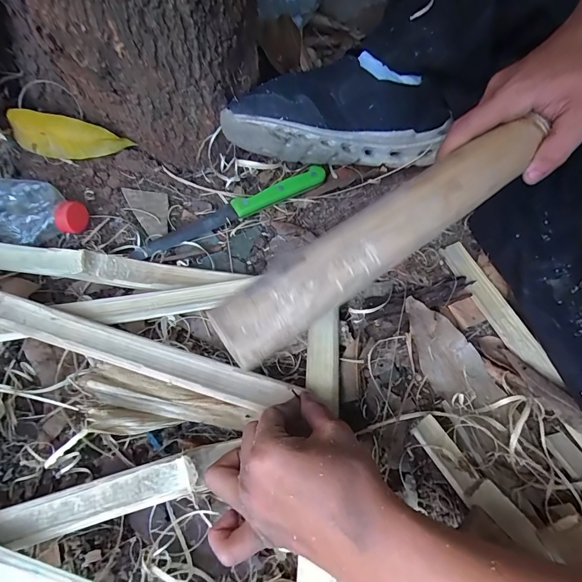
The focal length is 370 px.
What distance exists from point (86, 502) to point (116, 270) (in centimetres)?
20.1

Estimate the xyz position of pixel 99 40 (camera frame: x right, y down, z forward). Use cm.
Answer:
(-16.4, -21.3, 31.6)

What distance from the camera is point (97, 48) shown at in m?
0.32

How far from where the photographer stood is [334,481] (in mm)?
211

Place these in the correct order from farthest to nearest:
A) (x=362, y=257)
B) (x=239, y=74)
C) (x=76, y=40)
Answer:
(x=239, y=74)
(x=76, y=40)
(x=362, y=257)

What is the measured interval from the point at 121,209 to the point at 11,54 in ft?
0.84

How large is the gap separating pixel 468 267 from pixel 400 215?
20.3 cm

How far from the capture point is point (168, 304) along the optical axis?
344mm

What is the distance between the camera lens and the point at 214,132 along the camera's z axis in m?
0.40

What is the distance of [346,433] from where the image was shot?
0.24 meters

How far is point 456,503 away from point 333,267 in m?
0.21

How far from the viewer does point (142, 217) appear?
40.5 cm

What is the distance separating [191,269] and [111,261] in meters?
0.08

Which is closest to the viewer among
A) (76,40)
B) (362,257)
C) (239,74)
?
(362,257)

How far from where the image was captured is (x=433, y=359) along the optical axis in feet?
1.10

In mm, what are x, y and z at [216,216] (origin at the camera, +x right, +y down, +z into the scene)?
(-82, -82, 407)

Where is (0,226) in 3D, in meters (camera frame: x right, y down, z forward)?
(-0.303, -0.068, 0.388)

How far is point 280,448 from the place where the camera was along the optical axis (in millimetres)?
224

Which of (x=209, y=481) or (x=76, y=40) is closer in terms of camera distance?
(x=209, y=481)

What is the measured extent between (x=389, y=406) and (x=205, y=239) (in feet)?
0.82

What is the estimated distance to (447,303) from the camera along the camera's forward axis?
1.207ft

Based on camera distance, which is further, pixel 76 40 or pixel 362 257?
pixel 76 40

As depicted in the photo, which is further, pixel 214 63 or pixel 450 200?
pixel 214 63
